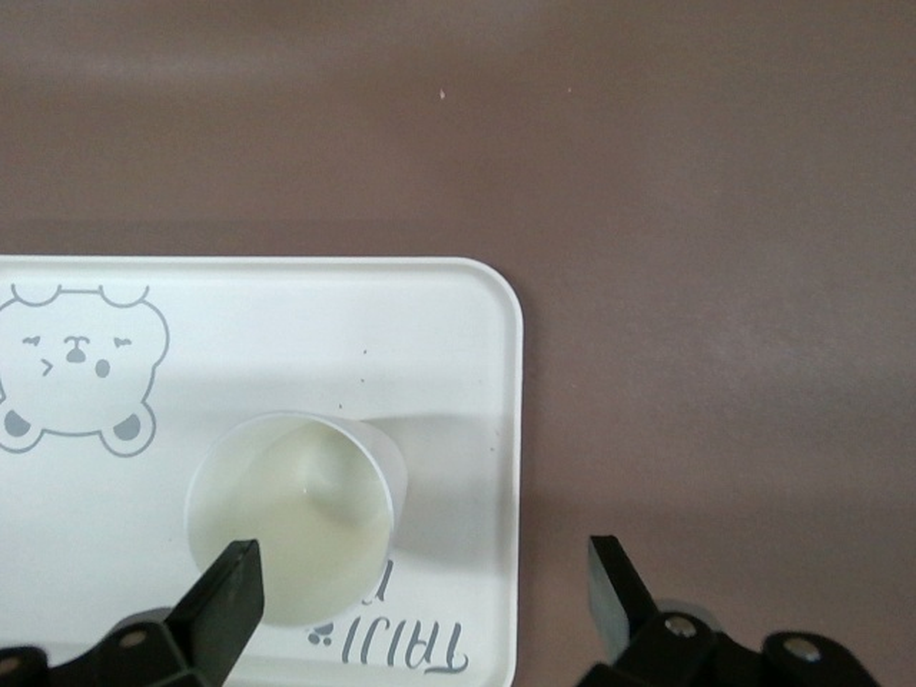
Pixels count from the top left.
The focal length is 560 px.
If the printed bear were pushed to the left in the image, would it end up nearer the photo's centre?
No.
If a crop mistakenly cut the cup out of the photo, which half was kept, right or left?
Right.
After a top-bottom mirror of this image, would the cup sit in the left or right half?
Left.
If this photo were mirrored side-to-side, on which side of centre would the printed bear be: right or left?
Right.
